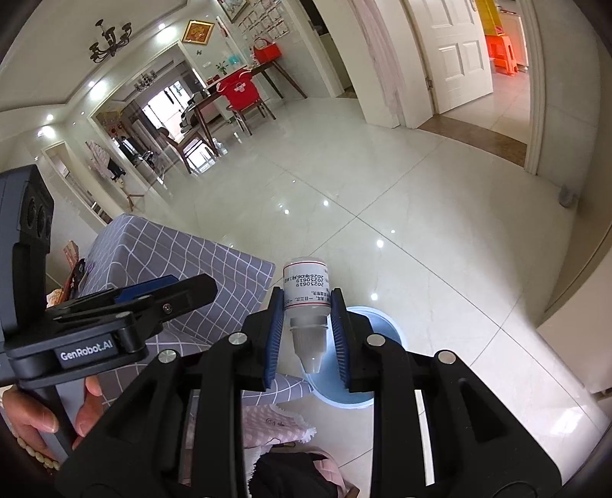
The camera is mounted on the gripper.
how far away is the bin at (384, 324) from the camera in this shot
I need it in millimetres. 507
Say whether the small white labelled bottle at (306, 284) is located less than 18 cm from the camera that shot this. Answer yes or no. Yes.
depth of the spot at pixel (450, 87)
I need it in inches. 47.4
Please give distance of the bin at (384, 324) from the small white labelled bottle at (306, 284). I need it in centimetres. 47.0
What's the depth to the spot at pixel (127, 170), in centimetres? 328.7
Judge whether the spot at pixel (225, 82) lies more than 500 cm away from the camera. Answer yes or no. No.
